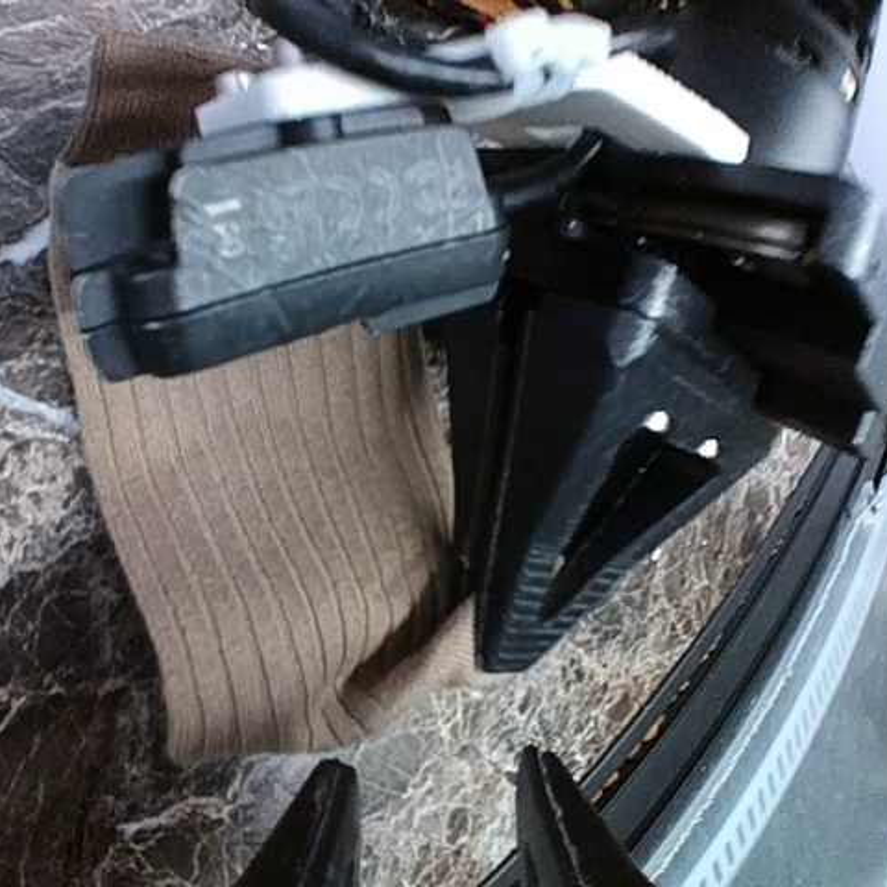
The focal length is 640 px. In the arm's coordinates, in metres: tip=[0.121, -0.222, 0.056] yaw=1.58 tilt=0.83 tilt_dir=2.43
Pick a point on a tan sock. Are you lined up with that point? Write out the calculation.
Tan sock: at (283, 538)
Spot straight below the gripper: (318, 724)
Offset right in the picture ≈ -0.007 m
Offset up in the picture ≈ 0.041 m
Picture right, in the arm's axes = (cos(yaw), sin(yaw)) = (cos(1.58), sin(1.58)) = (-0.009, 1.000)
Picture up, in the arm's axes = (-sin(yaw), cos(yaw)) = (-1.000, -0.009)
Move = offset right * picture right + offset up * picture up = -0.007 * (-0.009, 1.000) + 0.041 * (-1.000, -0.009) = (-0.041, -0.007) m
Target = tip + move = (0.121, -0.222) + (-0.041, -0.007) = (0.080, -0.229) m
Distance to move = sqrt((-0.041)^2 + (-0.007)^2) = 0.042 m
Lined up (within 0.02 m)? 0.042 >= 0.02, so no
